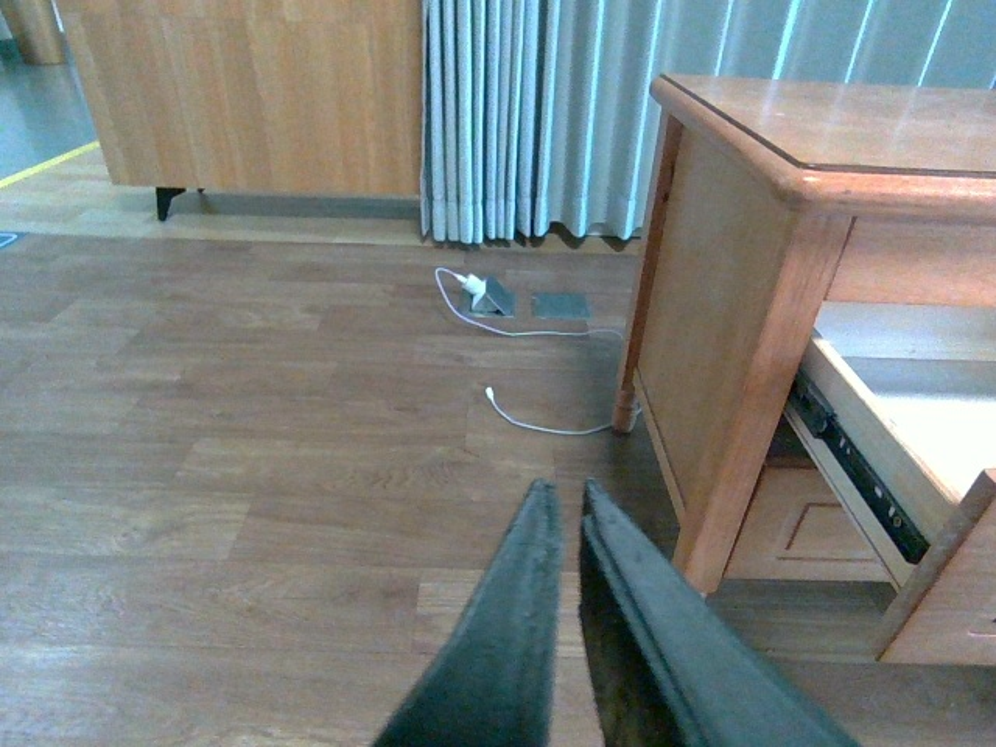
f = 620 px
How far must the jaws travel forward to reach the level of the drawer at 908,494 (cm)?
19.7
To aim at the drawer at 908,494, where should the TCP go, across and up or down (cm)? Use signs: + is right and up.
[22.8, -16.8]
